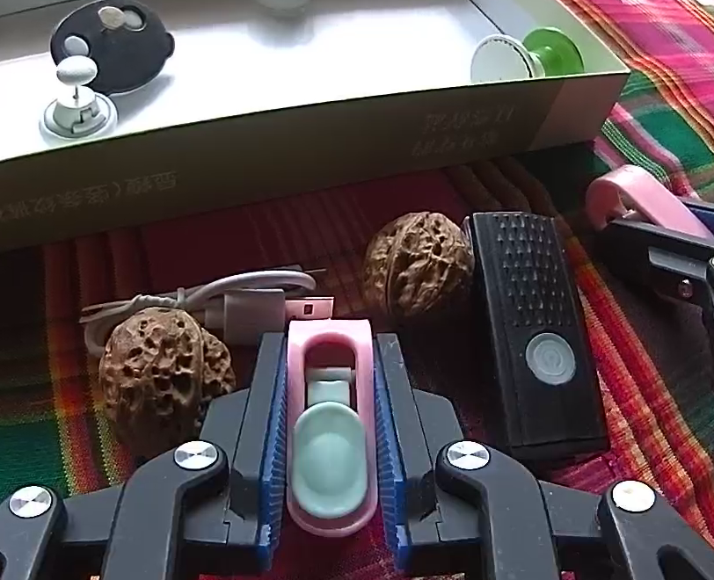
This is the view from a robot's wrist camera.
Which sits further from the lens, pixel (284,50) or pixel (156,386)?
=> Of pixel (156,386) and pixel (284,50), the one farther from the camera is pixel (284,50).
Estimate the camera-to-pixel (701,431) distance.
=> Relative to the camera, pixel (701,431) sits at a depth of 13.4 centimeters.
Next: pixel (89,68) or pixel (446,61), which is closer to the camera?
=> The nearer to the camera, of pixel (89,68) and pixel (446,61), is pixel (89,68).
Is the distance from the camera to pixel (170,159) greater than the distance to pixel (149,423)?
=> yes
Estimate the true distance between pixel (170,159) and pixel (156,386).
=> distance from pixel (170,159) to pixel (156,386) is roughly 6.0 centimeters
